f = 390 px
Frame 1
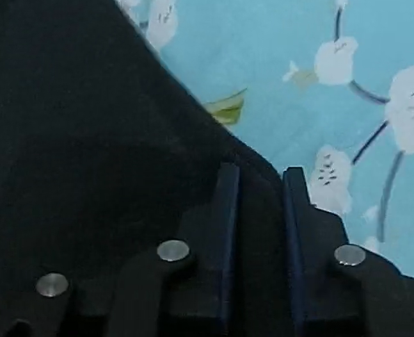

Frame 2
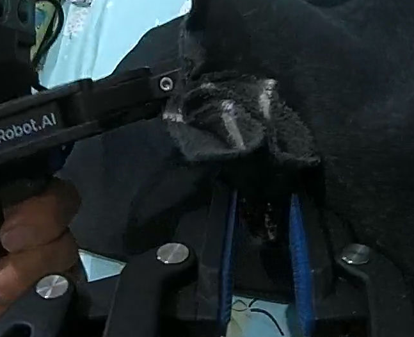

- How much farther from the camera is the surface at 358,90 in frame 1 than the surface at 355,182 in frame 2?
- 32 mm.
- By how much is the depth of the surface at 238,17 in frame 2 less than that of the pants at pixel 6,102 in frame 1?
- 22 mm.
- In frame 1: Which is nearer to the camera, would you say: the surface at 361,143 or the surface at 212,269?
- The surface at 212,269.
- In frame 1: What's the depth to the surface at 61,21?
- 148 mm.
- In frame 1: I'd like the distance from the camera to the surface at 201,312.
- 74 mm.
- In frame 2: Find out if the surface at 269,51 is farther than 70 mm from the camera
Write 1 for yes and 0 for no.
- 1
